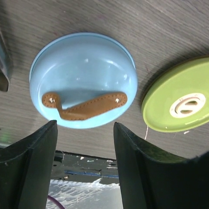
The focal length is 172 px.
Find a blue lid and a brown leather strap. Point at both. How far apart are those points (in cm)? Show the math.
Blue lid: pixel (82, 78), depth ≈ 14.9 cm
Brown leather strap: pixel (87, 107), depth ≈ 15.8 cm
Difference across the image ≈ 2.5 cm
Depth difference = 15.8 - 14.9 = 0.9 cm
Distance = √(difference across the image² + depth difference²) = √(2.5² + 0.9²) = 2.7 cm
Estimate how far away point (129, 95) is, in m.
0.17
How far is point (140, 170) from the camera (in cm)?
7.7
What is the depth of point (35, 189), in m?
0.09
